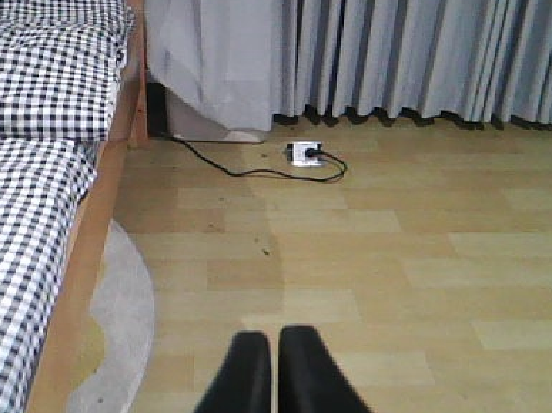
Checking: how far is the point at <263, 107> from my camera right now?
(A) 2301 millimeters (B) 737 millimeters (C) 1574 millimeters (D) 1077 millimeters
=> (A) 2301 millimeters
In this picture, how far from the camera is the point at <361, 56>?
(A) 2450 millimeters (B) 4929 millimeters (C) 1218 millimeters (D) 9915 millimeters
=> (A) 2450 millimeters
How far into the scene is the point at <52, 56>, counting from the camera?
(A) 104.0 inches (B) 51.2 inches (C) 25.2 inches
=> (B) 51.2 inches
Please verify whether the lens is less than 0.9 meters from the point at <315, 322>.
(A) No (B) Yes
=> (A) No
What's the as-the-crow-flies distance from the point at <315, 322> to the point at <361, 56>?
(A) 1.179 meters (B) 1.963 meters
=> (A) 1.179 meters
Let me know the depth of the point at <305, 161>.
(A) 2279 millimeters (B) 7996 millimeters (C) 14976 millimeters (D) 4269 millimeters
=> (A) 2279 millimeters
